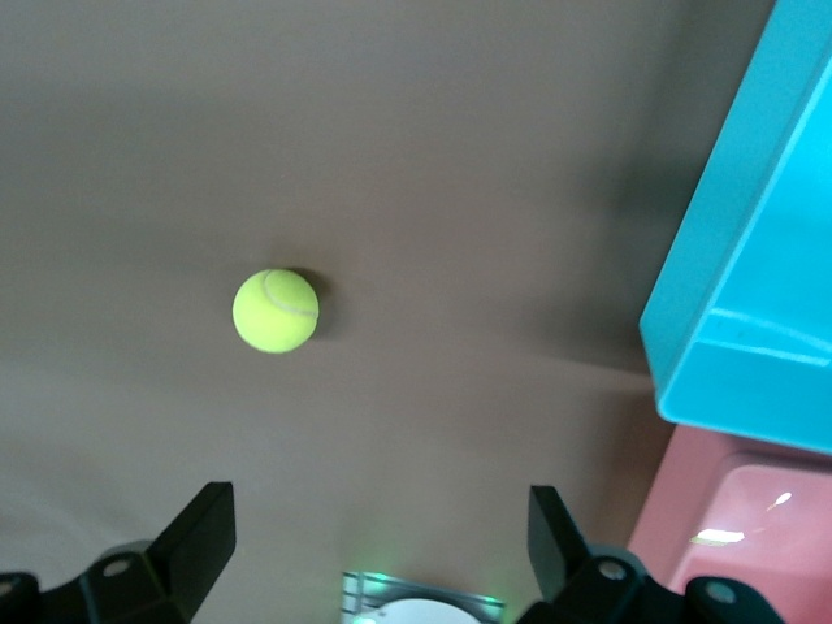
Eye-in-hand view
gripper axis vs the ball at [276, 312]: inside 5 centimeters? True or false?
false
Advance the TCP 43 centimeters along its approach direction: would it remain short of the ball at [276, 312]? True or false?
false
